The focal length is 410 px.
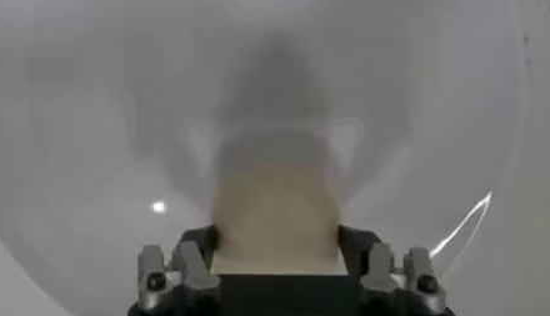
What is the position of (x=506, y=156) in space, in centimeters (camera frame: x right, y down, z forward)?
(14.7, -0.1, 26.6)

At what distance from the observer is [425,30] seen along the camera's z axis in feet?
0.80

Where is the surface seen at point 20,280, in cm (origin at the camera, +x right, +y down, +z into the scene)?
(-14.7, 7.0, 23.2)

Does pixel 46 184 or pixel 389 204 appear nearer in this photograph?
pixel 46 184

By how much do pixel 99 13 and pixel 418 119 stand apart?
196mm

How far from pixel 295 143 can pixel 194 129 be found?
0.07 m

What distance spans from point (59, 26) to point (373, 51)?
178mm

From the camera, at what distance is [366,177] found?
0.26 meters

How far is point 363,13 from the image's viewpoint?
23.7 cm

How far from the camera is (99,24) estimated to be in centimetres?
22.0

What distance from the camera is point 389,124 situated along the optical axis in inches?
9.86

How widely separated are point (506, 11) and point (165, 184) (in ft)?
0.77

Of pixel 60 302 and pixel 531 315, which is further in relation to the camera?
pixel 531 315

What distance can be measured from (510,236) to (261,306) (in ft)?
0.66

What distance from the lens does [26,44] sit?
214 millimetres

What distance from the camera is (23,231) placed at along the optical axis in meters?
0.23

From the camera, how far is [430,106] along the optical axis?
25.2 cm

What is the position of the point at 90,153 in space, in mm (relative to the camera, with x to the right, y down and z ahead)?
(-106, -3, 230)

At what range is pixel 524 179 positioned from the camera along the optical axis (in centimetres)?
27.2

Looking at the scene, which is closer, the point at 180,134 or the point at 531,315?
the point at 180,134

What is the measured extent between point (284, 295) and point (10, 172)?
171 millimetres
